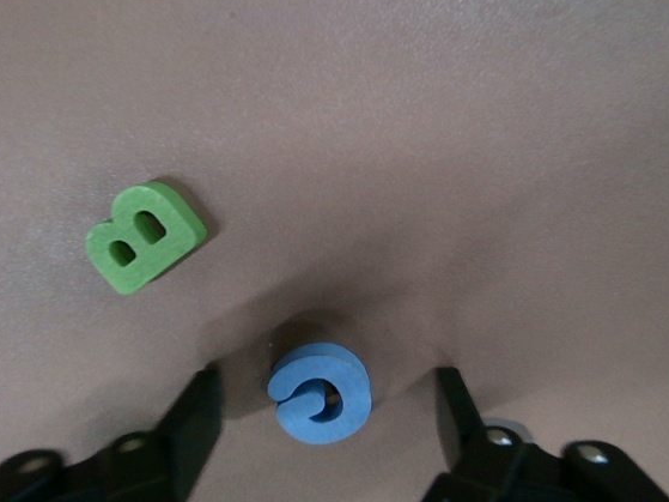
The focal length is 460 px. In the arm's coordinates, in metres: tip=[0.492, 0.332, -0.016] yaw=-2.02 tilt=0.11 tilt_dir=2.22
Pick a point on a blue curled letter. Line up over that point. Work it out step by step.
Blue curled letter: pixel (320, 392)
Spot straight below the gripper: (327, 385)
Gap right in the image ≈ -0.001 m
Gap up in the image ≈ 0.006 m
Image right, in the arm's axes = (cos(yaw), sin(yaw)) = (cos(-2.02), sin(-2.02)) = (-0.434, -0.901)
Image up, in the arm's axes = (-sin(yaw), cos(yaw)) = (0.901, -0.434)
Move = gap right × image right + gap up × image up = -0.001 × (-0.434, -0.901) + 0.006 × (0.901, -0.434) = (0.006, -0.002) m
Goal = tip + move = (0.492, 0.332) + (0.006, -0.002) = (0.498, 0.330) m
Distance to move = √(0.006² + (-0.002)²) = 0.006 m
Already lined up (within 0.02 m)? 0.006 < 0.02, so yes
